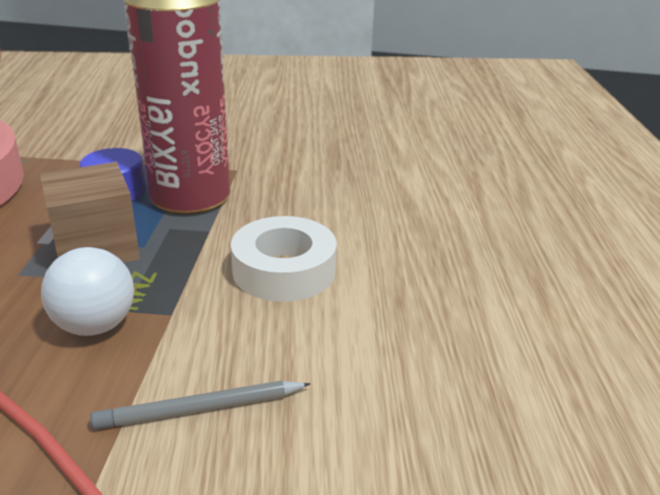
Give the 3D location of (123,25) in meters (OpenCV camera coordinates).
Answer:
(-1.049, -1.124, 3.545)

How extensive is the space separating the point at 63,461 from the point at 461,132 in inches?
16.12

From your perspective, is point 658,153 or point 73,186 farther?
point 658,153

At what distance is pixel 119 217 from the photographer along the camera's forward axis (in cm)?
38.6

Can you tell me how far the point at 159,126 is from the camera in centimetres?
41.4

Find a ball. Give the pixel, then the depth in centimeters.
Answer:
(87, 291), 32.2 centimeters

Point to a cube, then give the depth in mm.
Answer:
(91,210), 377 mm

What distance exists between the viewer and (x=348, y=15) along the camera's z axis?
1669mm

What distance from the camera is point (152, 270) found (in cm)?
39.6

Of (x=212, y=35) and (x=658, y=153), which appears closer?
(x=212, y=35)

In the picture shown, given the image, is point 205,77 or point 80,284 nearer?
point 80,284

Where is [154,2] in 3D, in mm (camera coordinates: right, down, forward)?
(-95, -132, 377)

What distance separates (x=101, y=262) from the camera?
33.0 centimetres

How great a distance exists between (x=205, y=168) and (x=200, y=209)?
28mm

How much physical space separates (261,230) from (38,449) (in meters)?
0.167

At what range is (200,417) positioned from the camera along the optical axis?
0.995 ft

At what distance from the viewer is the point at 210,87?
1.347 ft

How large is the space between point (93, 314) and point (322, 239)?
0.131 metres

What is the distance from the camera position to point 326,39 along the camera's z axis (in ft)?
5.572
